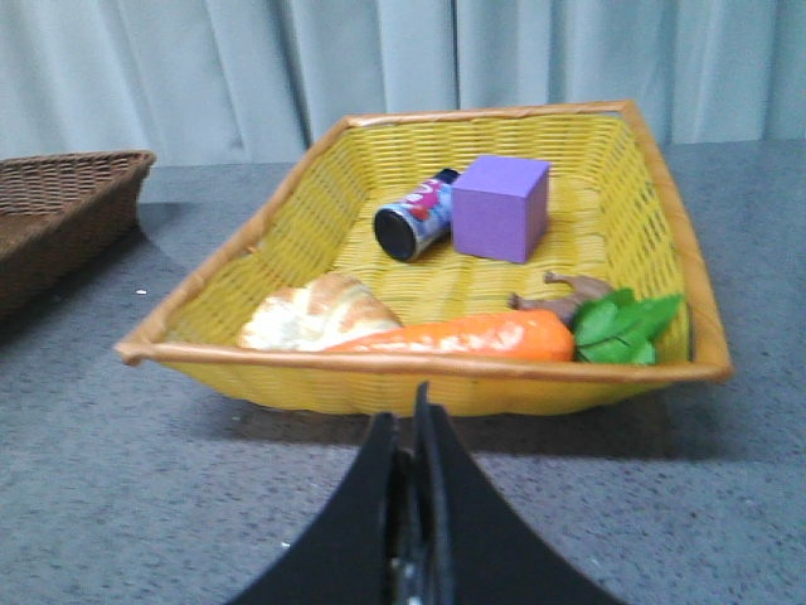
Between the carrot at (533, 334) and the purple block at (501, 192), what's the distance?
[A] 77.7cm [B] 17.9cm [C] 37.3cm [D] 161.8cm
[B]

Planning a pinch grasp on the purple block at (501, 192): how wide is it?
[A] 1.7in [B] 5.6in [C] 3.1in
[C]

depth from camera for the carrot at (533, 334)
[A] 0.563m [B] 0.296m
[B]

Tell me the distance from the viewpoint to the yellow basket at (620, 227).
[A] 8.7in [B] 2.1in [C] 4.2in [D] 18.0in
[D]

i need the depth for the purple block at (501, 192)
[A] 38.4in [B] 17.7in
[B]

